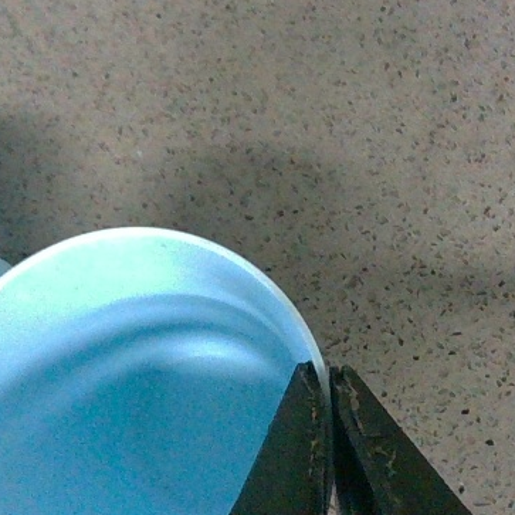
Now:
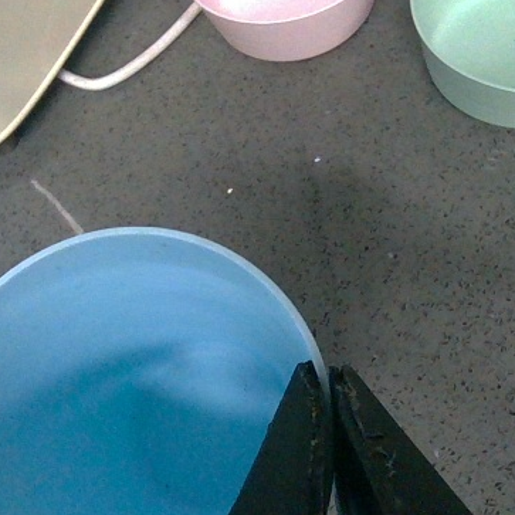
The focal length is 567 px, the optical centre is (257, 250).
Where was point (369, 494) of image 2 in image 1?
on the gripper
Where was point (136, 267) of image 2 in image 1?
moved
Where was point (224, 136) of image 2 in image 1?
out of view
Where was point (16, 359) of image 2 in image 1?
moved
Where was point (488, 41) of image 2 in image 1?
out of view
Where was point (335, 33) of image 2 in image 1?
out of view
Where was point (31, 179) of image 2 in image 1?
out of view
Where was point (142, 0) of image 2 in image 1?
out of view
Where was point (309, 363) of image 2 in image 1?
on the gripper
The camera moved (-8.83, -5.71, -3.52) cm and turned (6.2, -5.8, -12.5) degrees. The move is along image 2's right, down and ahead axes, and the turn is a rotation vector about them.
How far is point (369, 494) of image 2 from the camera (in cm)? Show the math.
In image 1: it moves with the camera, so can't triangulate
Depth by eye ≈ 7.0 cm
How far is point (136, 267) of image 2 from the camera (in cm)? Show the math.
In image 1: it moved, so can't triangulate
Depth by eye ≈ 12.7 cm
